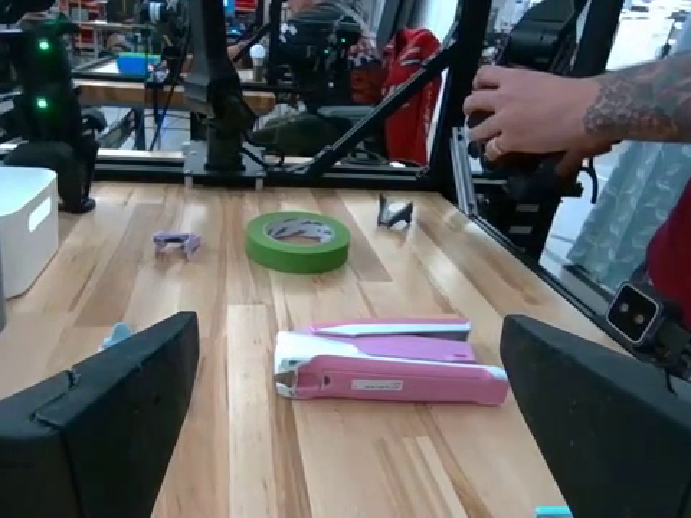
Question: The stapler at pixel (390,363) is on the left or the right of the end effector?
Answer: right

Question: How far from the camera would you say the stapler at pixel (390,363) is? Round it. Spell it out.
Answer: thirteen inches

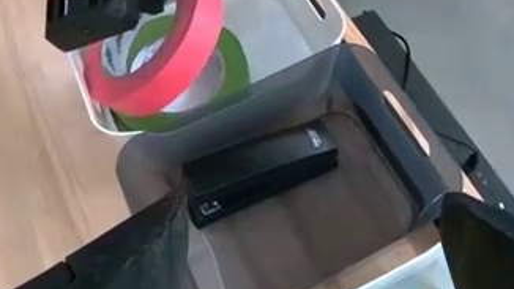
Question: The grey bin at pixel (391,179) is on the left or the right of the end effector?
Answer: right

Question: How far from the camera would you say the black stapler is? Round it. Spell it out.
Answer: fourteen inches

